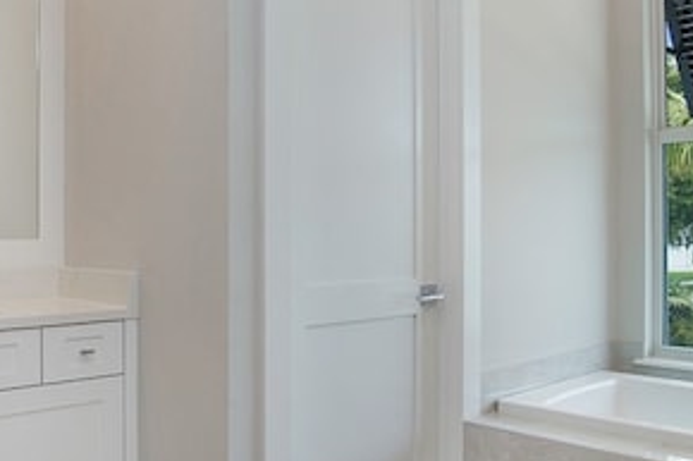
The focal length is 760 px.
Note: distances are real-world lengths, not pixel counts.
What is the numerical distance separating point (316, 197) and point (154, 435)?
0.82 m

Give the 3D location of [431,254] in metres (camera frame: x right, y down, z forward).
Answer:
(0.30, 0.08, 2.61)

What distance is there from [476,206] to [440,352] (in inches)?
20.3

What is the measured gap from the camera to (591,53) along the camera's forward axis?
3.23 metres

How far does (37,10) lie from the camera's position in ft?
8.40

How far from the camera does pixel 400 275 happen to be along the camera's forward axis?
2.52 meters

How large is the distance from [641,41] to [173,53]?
7.01 feet

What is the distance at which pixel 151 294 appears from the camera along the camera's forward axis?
217 centimetres

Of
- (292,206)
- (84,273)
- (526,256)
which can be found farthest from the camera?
(526,256)

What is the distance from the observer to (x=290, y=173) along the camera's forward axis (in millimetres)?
2016

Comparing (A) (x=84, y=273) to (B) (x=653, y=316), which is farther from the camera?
(B) (x=653, y=316)

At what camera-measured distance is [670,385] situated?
116 inches

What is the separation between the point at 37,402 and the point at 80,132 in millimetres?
893

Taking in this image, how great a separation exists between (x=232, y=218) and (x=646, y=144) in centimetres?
212

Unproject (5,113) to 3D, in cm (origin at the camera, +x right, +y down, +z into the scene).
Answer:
(-108, -37, 251)

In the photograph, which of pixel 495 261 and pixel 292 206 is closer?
pixel 292 206

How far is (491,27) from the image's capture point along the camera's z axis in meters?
2.74

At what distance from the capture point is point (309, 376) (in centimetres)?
225

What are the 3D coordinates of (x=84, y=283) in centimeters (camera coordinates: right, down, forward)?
(-81, 16, 243)

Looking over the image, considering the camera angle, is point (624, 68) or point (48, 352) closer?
point (48, 352)

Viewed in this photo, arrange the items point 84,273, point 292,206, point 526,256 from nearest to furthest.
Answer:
point 292,206 → point 84,273 → point 526,256

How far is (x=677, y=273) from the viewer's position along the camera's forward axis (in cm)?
324

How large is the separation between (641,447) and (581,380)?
2.79 ft
